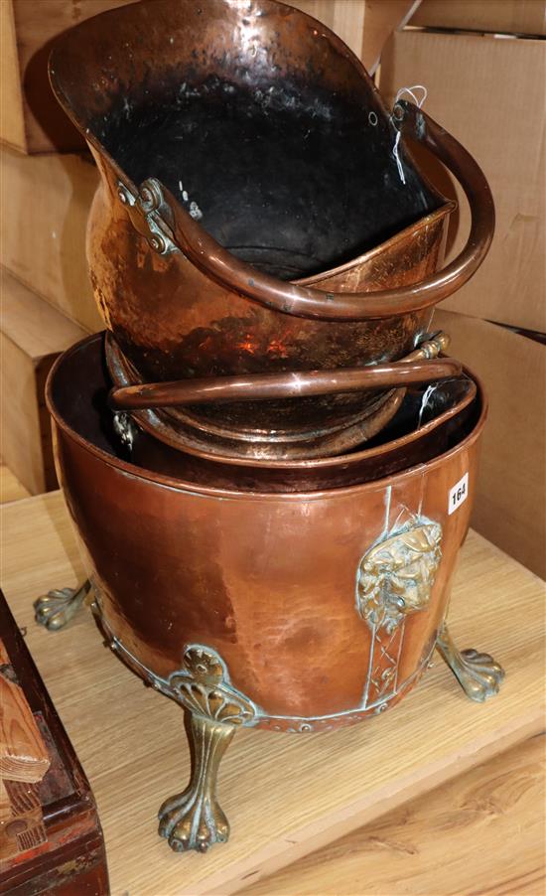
Q1. What's the physical length of the string tag @ (x=398, y=132)?
A1. About 92 mm

Q2. Can I get the width of the tarnished brass ornament @ (x=399, y=575)?
A2. About 65 mm

Q3. I need the length of the tarnished brass ornament @ (x=399, y=575).
A3. About 101 mm

Q4. Would you mind estimating how wide the copper log bin @ (x=266, y=594) is?
A4. About 365 mm

Q5. distance the brass claw foot @ (x=200, y=794) and the tarnished brass ornament @ (x=399, y=575)
A5. About 291 mm

